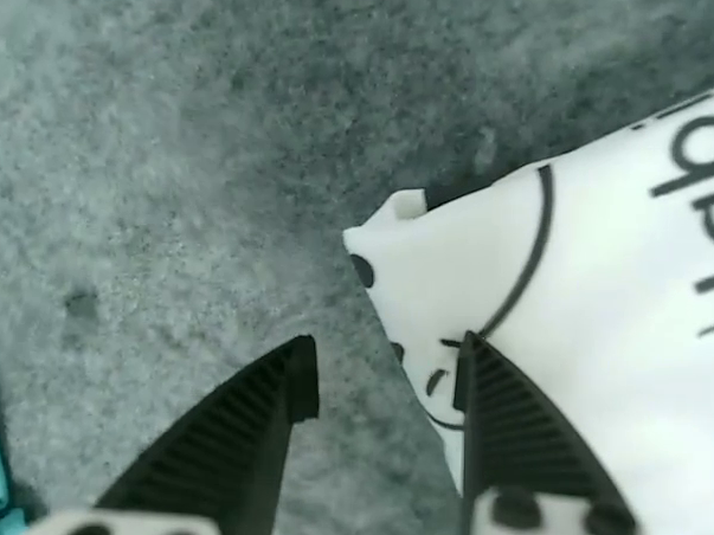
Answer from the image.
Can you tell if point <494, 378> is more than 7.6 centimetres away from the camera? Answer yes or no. yes
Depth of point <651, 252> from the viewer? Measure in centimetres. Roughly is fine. about 13 centimetres
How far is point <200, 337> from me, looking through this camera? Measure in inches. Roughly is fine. about 7 inches
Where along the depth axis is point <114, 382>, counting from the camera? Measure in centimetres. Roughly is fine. about 18 centimetres
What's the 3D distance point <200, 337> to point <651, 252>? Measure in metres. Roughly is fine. about 0.13 metres
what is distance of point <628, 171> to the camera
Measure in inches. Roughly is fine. about 5 inches
